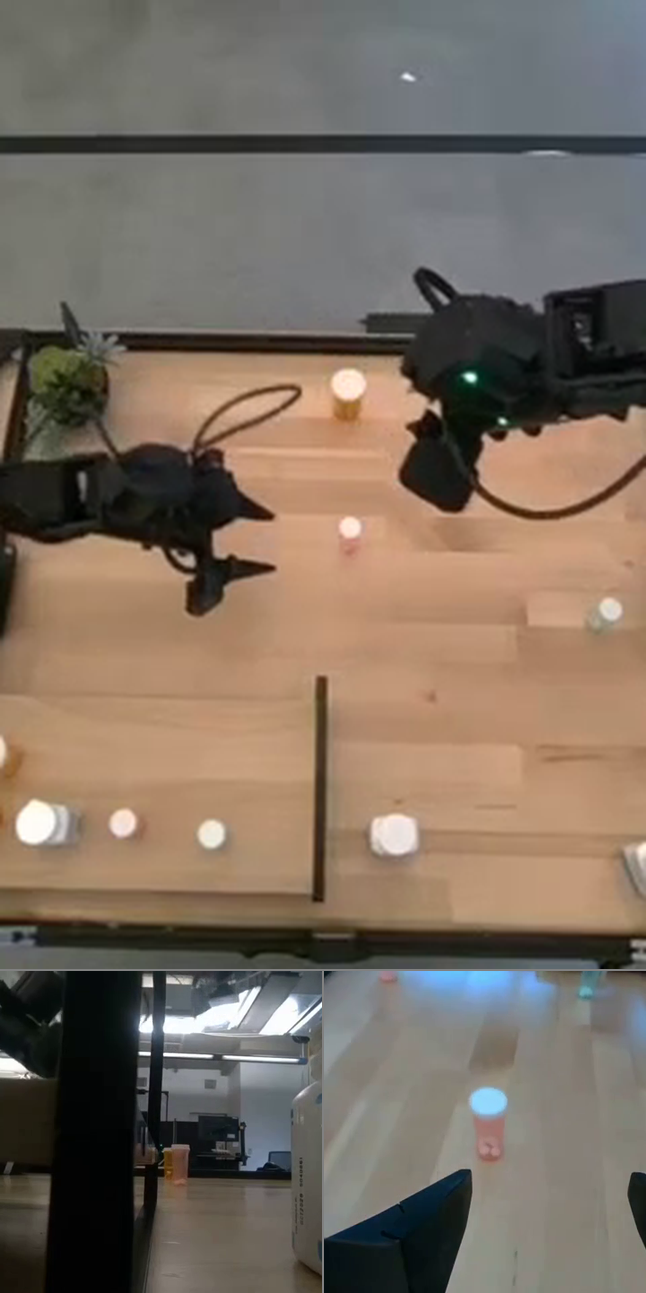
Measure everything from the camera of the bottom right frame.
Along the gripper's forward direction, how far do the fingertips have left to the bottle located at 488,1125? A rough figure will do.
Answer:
10 cm
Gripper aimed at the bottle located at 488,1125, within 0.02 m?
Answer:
No
